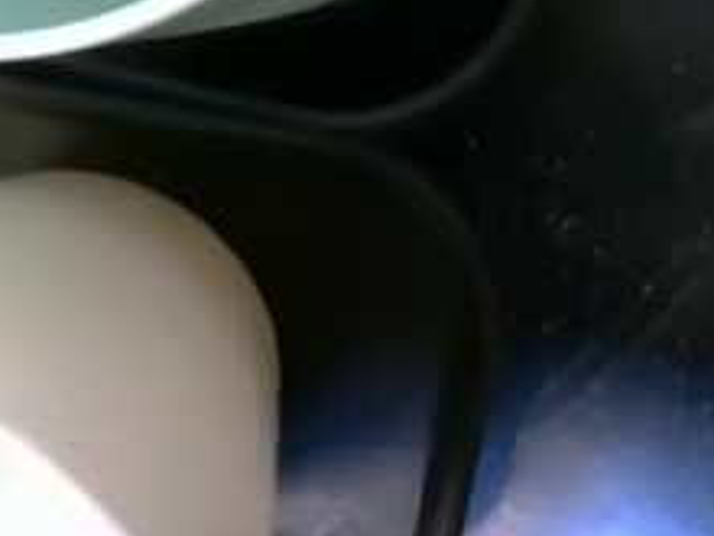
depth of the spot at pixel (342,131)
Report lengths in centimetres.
16 centimetres
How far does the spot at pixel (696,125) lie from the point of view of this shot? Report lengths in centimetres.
15 centimetres
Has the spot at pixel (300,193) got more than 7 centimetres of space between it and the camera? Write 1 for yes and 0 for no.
1
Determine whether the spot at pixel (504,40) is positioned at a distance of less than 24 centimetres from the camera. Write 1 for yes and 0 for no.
1
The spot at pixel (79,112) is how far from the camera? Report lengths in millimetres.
168 millimetres
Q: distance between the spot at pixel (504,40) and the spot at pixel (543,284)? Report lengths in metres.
0.04 metres
